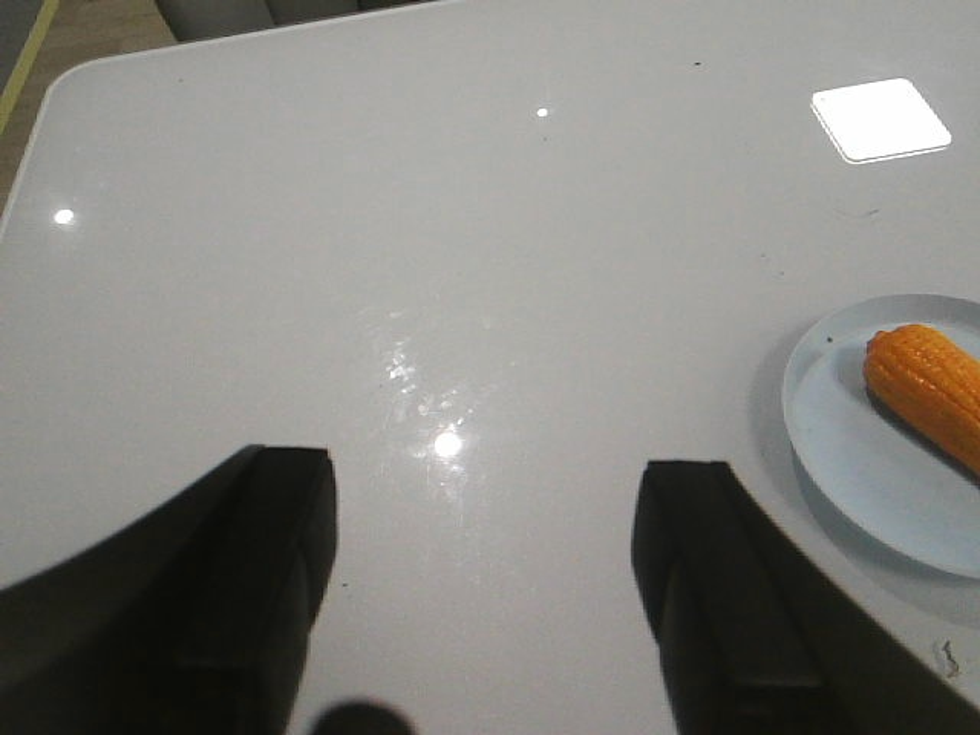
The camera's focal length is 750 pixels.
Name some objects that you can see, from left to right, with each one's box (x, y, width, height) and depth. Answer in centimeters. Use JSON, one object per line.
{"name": "light blue plate", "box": [782, 294, 198, 285], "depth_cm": 42.8}
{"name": "white square", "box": [812, 78, 139, 86], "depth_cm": 61.4}
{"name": "orange corn cob", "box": [864, 325, 116, 150], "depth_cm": 42.5}

